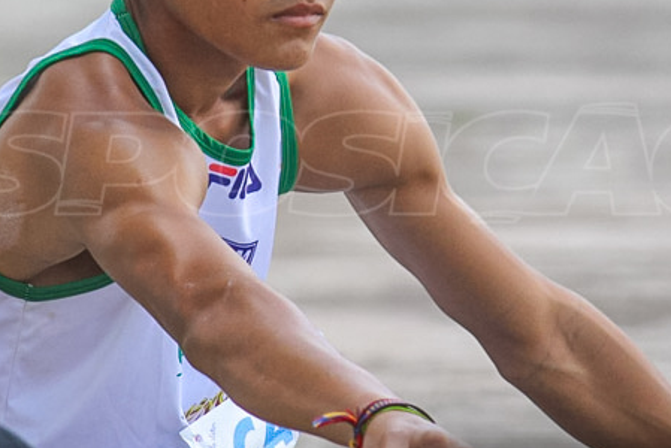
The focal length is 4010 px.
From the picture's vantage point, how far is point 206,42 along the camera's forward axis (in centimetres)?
496

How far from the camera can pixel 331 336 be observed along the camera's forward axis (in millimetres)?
8589

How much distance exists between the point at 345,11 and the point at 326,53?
1111 cm

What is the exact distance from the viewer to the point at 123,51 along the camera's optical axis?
4.88 m

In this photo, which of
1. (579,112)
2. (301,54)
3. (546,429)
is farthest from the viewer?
(579,112)

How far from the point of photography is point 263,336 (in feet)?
14.1

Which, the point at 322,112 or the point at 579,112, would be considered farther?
the point at 579,112

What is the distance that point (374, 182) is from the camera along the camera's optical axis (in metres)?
5.53

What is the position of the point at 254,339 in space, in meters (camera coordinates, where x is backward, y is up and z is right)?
(-4.31, -0.12, -0.09)

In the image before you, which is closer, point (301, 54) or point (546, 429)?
point (301, 54)

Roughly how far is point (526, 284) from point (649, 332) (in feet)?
10.9

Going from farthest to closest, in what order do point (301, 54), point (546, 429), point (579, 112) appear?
1. point (579, 112)
2. point (546, 429)
3. point (301, 54)

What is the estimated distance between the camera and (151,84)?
486 centimetres

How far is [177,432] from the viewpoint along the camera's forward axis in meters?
4.96

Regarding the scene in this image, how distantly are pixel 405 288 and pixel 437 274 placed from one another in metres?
4.04

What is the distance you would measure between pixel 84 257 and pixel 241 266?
1.58ft

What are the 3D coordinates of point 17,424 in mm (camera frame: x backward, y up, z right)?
(-4916, -247, -391)

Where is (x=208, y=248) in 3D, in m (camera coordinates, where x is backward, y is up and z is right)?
(-4.44, -0.03, -0.14)

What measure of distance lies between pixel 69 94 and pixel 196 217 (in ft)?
1.01

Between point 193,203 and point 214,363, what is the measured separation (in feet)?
1.50

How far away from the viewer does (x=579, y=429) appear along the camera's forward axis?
5.32 metres

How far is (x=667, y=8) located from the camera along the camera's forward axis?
16595 millimetres

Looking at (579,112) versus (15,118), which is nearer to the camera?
(15,118)
